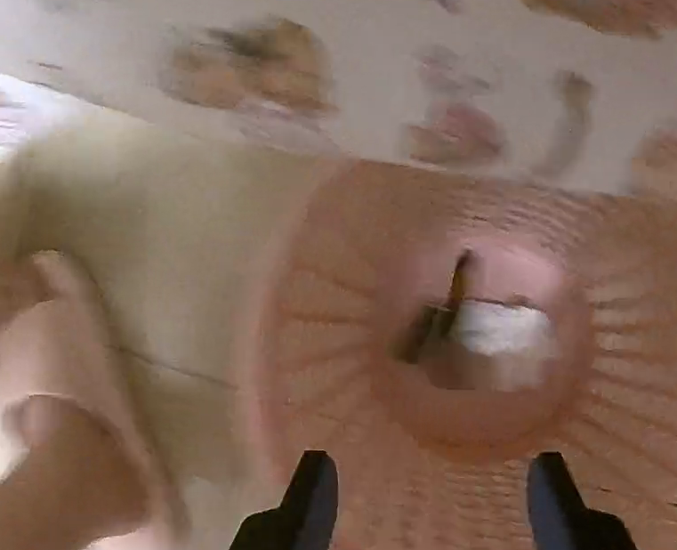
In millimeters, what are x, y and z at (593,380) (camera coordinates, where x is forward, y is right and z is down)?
(366, 187, 77)

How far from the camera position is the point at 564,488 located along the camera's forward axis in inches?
3.68

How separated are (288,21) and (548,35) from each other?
0.048 metres

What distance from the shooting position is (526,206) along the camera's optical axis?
1.116ft

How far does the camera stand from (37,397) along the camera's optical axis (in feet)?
1.165

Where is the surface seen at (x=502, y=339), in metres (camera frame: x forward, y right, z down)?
(0.385, 0.119, 0.047)

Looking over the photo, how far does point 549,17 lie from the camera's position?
8.0cm

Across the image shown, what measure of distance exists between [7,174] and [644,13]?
46.5 cm

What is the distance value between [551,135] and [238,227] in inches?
12.59

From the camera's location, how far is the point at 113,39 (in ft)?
0.330

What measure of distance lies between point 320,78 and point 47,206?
0.410 meters

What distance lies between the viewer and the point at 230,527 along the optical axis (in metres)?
0.411

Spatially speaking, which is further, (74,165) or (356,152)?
(74,165)

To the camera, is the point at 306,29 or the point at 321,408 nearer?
the point at 306,29

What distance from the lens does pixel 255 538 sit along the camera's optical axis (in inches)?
3.38

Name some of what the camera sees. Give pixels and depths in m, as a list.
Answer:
- pink slipper (77, 354): 0.386 m

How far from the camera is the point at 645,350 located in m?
0.311

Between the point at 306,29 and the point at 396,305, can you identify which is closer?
the point at 306,29
